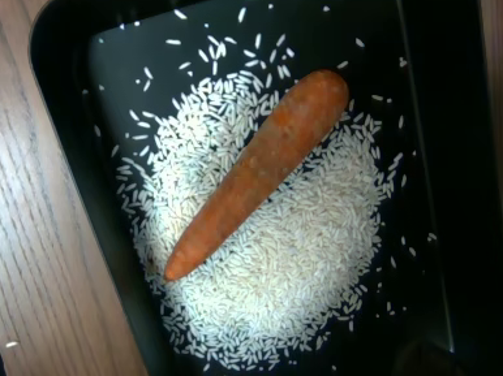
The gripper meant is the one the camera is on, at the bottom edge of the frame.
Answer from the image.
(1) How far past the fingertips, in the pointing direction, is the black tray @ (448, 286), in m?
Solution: 0.138m more.
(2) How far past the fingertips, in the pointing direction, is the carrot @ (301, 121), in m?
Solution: 0.122m more.
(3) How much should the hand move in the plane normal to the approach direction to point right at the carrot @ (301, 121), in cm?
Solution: In the gripper's own frame, pointing the fingers straight at the carrot @ (301, 121) calls for a shift of 4.8cm right and 2.6cm up.
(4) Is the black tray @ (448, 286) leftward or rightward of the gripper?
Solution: Easy: right.
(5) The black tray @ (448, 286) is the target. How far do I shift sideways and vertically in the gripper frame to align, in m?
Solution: It's 0.151m right and 0.078m down in the gripper's frame.
